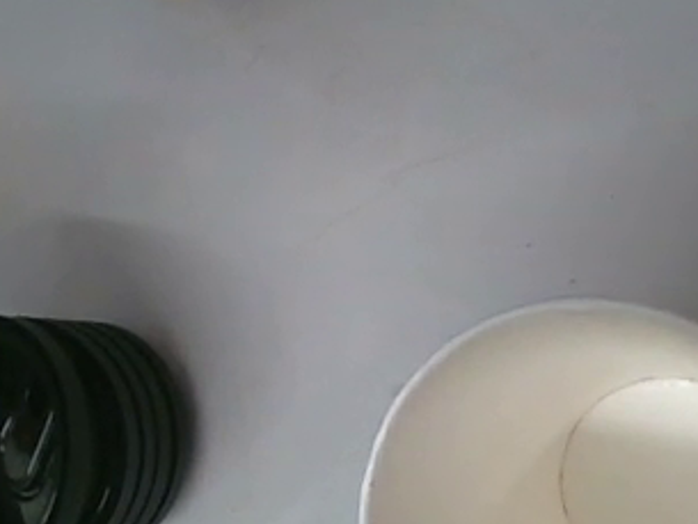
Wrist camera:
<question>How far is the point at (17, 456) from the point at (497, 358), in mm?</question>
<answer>203 mm</answer>
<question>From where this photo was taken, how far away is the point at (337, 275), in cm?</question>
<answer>31.3 cm</answer>
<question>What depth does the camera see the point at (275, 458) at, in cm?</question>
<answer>31.6 cm</answer>
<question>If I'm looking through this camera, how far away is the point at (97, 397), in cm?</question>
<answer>29.1 cm</answer>
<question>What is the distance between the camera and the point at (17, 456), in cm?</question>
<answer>31.2 cm</answer>
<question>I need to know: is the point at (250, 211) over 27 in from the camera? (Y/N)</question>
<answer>N</answer>
